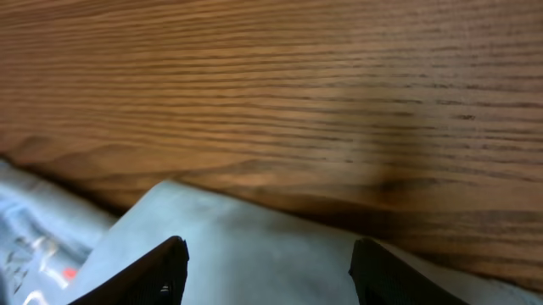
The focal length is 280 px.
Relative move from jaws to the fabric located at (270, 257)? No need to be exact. 0 centimetres to the right, then 3 centimetres down, then 2 centimetres forward
